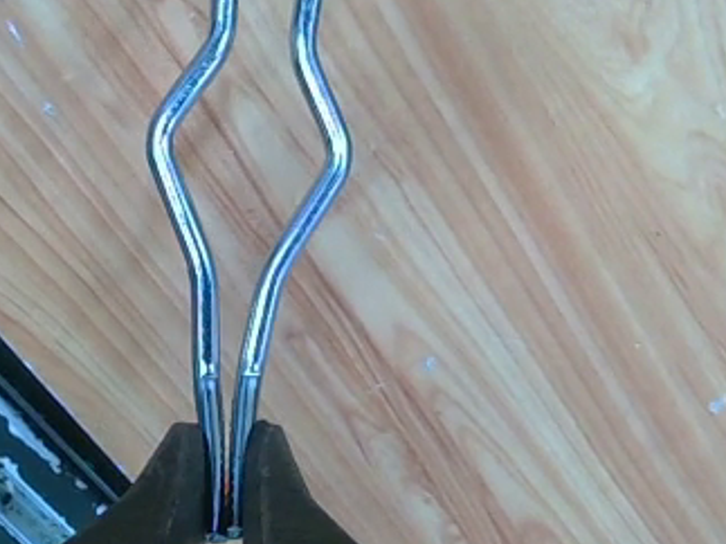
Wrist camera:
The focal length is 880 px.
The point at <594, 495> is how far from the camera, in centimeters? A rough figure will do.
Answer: 27 cm
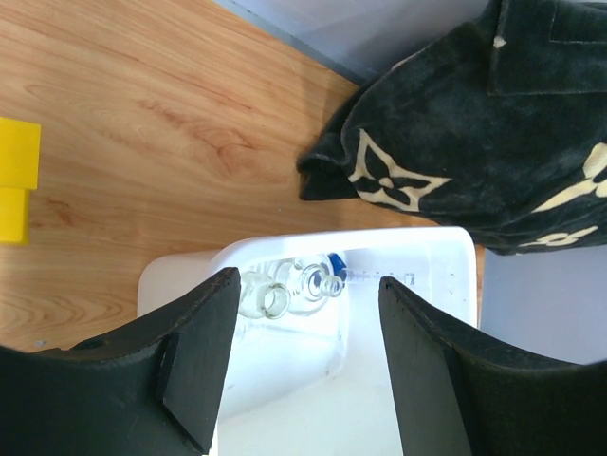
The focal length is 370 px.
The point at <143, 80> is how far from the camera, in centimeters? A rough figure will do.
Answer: 34 cm
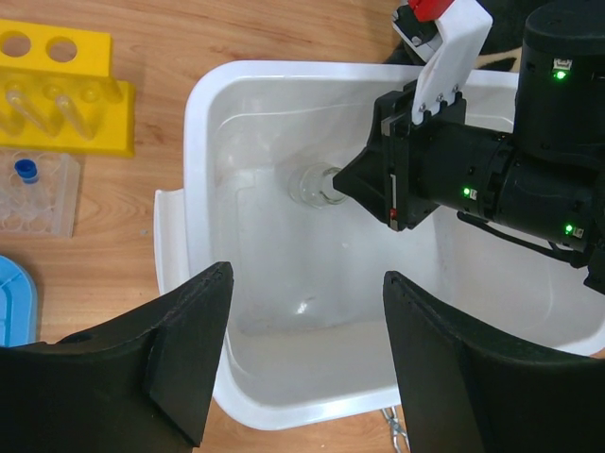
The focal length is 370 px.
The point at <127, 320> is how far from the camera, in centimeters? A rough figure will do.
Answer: 9 cm
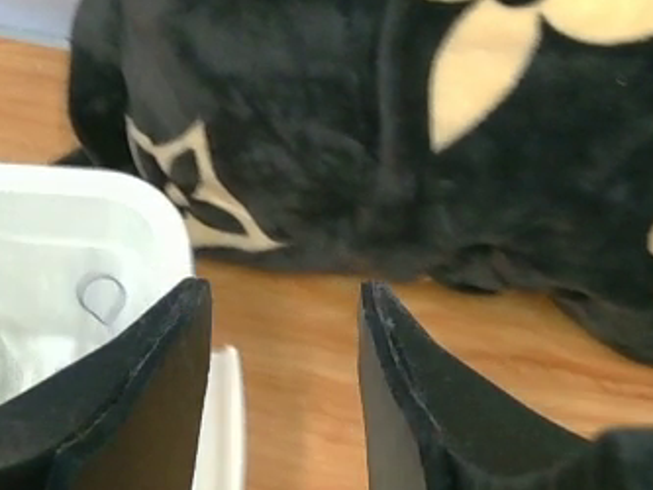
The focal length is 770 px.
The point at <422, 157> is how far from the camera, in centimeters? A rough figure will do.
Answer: 39 cm
